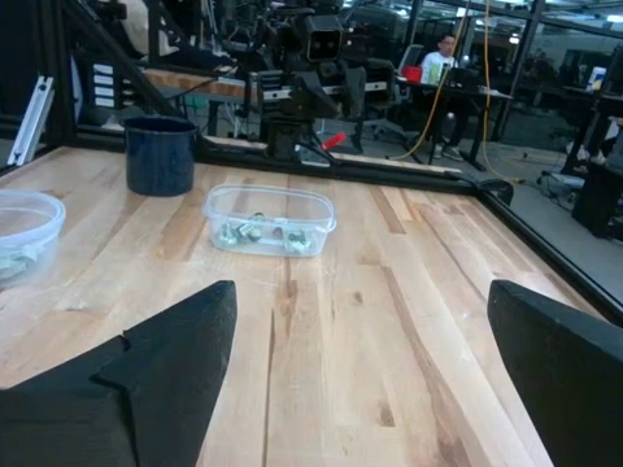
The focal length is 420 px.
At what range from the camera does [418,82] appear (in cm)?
329.0

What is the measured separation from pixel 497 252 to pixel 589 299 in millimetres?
124

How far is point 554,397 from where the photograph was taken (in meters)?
0.079

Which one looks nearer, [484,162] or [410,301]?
[410,301]

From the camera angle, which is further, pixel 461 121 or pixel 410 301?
pixel 461 121

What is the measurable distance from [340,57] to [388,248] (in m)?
0.258

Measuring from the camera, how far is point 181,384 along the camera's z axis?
76 millimetres

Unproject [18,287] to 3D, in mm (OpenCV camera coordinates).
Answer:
(-245, 45, 365)

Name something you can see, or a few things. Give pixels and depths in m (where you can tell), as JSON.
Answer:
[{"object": "squarish bin", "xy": [268, 217]}, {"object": "black mug", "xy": [161, 153], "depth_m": 0.551}]

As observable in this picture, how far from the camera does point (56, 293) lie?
36.4cm

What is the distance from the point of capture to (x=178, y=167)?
0.571 m

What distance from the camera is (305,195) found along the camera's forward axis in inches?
25.32

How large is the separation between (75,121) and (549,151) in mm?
4536

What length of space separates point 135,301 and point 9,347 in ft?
0.299

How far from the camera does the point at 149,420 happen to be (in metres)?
0.067

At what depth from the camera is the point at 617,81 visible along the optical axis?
3221mm

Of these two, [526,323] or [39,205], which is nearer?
[526,323]

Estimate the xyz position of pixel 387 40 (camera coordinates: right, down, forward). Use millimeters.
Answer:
(643, -1625, 3531)
